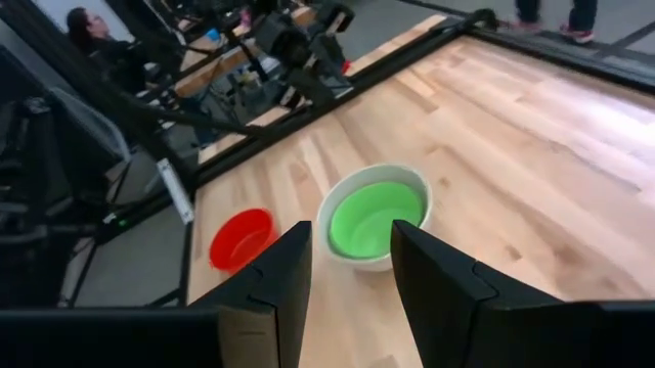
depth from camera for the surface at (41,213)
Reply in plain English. The camera is separated from the surface at (41,213) by 692 mm.
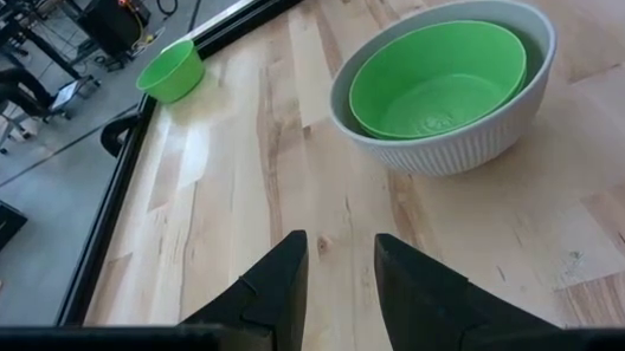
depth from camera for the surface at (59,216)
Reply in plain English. The camera is separated from the surface at (59,216) by 2217 mm.
